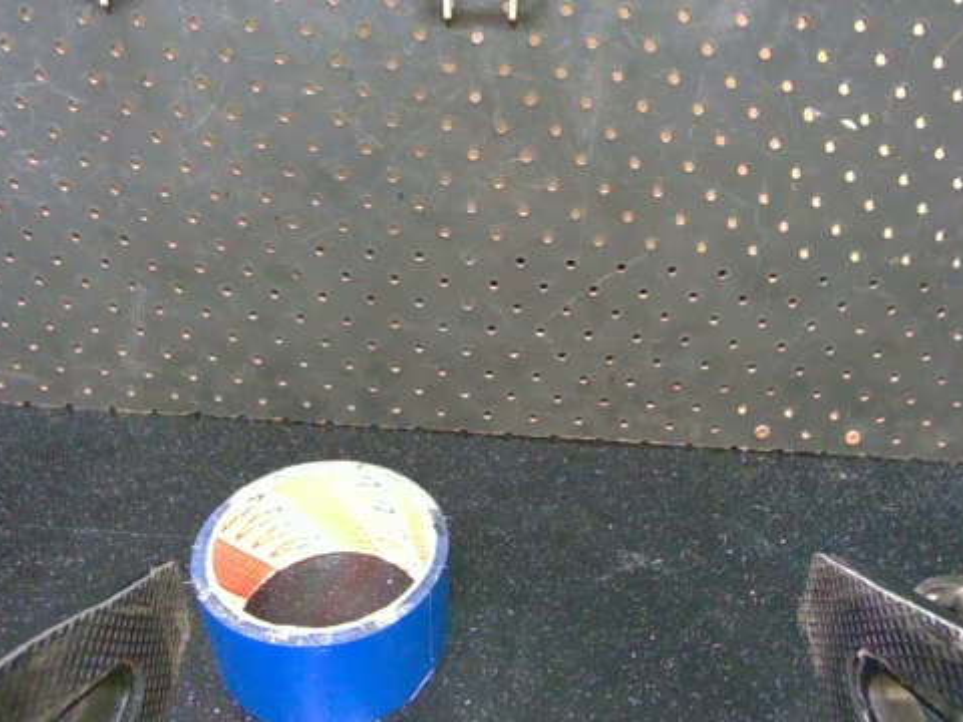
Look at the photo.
How far left or right should I steer the arm to line up with the tape roll @ (324, 592)? Report lengths in centimeters. 7.6 cm to the left
How far must I push the gripper forward so the fingertips line up with the tape roll @ (324, 592)? Report lengths in centimeters. Approximately 12.6 cm
